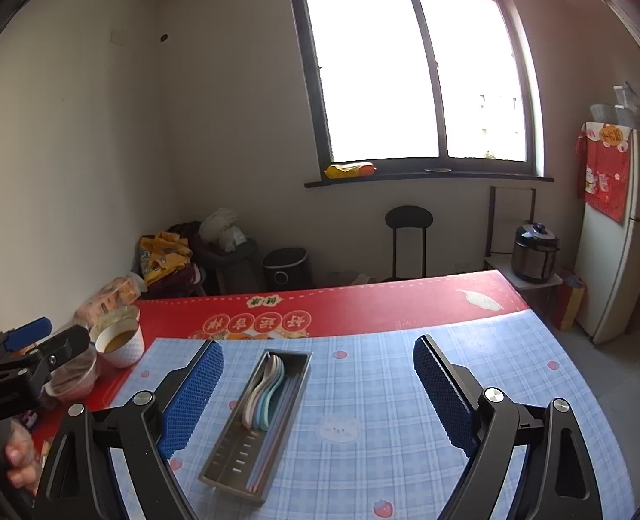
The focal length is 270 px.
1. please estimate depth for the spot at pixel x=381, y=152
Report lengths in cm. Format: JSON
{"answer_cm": 137.7}
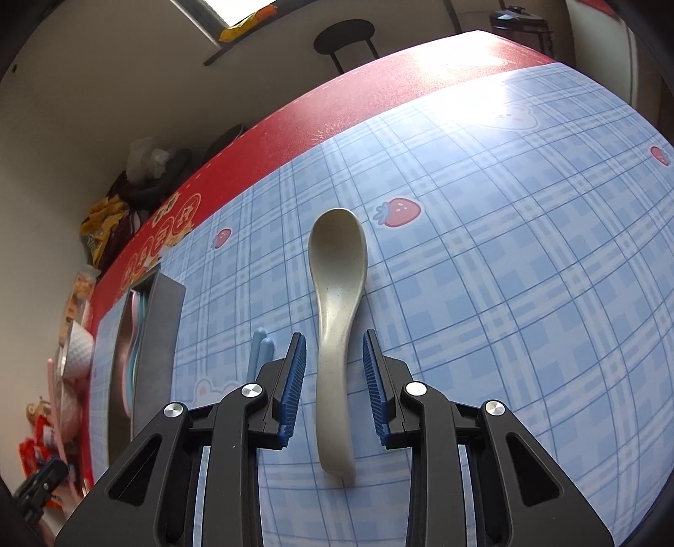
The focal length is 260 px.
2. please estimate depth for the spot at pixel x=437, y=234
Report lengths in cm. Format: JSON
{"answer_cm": 13.8}
